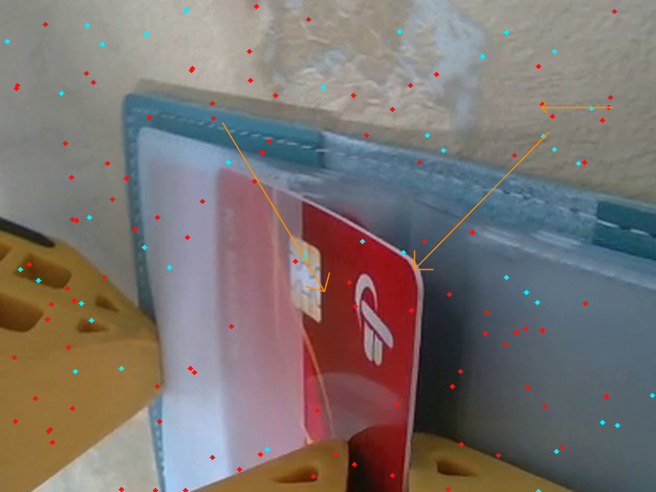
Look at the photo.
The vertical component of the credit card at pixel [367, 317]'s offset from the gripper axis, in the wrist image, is 2.5 cm up.
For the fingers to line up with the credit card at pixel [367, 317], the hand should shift 0.2 cm to the left.
